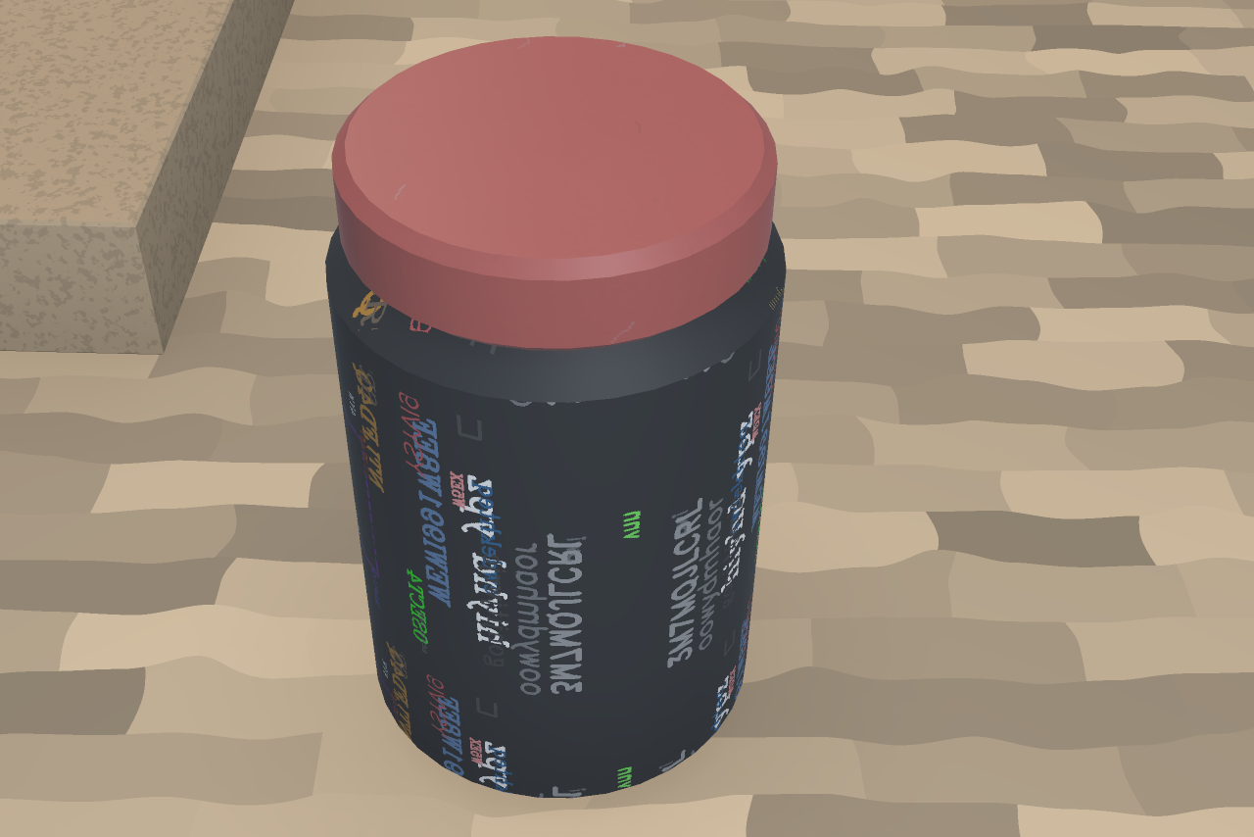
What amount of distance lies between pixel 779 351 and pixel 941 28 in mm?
170

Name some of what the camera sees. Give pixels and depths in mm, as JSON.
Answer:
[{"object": "jar", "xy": [556, 401], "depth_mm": 213}]

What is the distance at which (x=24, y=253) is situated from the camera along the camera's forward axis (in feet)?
1.142

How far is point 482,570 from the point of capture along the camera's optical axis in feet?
0.776

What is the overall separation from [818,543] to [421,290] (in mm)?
139

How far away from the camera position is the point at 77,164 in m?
0.360

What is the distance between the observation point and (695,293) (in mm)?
213

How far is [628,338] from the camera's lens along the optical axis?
21.2 cm

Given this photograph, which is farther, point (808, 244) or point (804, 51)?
point (804, 51)

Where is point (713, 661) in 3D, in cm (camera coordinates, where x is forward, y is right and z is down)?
(26.6, 1.4, 4.0)

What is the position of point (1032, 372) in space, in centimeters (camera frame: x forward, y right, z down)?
(36.8, 9.3, -1.0)

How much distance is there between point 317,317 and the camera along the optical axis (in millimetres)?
379

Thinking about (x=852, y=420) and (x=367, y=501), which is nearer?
(x=367, y=501)

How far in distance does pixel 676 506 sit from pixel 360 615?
99mm

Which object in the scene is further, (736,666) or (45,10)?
(45,10)

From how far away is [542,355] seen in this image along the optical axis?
213 millimetres

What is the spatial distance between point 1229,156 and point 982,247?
0.088m

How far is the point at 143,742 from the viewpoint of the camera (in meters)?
0.286
